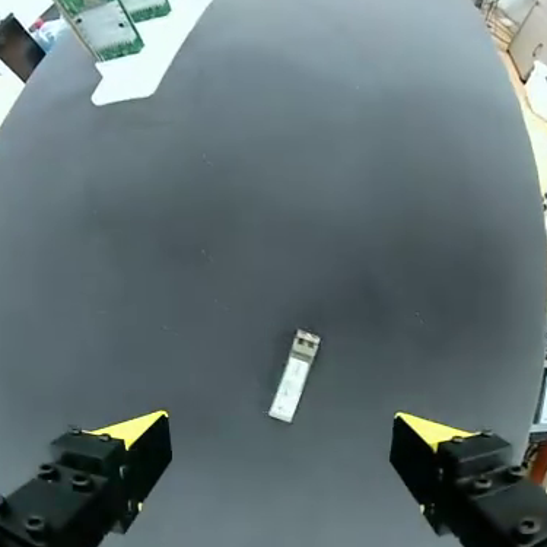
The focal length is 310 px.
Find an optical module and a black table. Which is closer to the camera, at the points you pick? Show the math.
Optical module: pixel (296, 375), depth ~ 18.1 cm
Black table: pixel (237, 168), depth ~ 20.9 cm
Compare the depths: 18.1 < 20.9
Answer: optical module
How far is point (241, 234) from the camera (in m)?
0.202
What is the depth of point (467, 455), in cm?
6.3
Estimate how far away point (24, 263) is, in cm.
21.3
